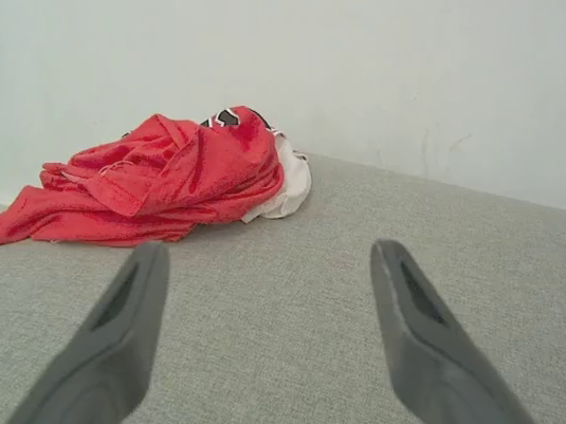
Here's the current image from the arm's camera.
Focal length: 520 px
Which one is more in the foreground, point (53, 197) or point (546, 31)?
point (53, 197)
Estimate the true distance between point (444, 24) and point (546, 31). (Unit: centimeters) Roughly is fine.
11 cm
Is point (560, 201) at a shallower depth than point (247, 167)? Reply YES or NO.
NO
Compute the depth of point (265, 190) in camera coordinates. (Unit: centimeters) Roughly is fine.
40 cm
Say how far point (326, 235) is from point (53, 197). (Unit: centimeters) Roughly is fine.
21 cm
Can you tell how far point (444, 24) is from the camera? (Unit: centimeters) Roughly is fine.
57 cm
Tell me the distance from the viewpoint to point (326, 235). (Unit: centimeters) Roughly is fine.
39 cm
